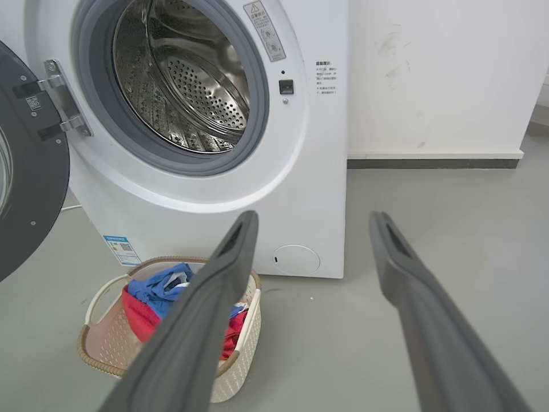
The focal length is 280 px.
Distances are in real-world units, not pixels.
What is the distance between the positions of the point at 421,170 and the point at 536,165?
0.446 meters

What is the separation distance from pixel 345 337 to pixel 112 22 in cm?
73.3

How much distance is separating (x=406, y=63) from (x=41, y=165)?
977mm

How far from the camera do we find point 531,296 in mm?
586

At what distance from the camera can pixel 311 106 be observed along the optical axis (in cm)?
43.5

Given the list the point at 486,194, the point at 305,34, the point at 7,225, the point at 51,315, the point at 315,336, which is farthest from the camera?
the point at 486,194

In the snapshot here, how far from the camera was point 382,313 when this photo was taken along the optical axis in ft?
2.043

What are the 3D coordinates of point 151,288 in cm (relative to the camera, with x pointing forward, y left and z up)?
(55.5, 22.8, -15.3)

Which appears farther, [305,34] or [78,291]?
[78,291]

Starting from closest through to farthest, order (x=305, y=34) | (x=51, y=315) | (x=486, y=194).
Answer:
(x=305, y=34)
(x=51, y=315)
(x=486, y=194)

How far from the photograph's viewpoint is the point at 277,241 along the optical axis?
635 mm

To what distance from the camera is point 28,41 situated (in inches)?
19.22

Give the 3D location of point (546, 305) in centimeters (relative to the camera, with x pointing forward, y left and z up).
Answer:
(56.1, -61.5, -22.9)

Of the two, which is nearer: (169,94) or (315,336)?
(315,336)

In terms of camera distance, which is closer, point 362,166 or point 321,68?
point 321,68

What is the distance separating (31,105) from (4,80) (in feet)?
0.154

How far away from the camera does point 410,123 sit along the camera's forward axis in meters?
0.977

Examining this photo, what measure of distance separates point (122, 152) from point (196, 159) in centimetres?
14.8

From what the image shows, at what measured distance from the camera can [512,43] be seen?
760 millimetres

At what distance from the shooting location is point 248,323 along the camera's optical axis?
0.472 metres

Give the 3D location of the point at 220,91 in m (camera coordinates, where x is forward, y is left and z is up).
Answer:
(0.849, 0.158, 0.338)

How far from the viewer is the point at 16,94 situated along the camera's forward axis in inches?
18.71

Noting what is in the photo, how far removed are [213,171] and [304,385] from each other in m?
0.449
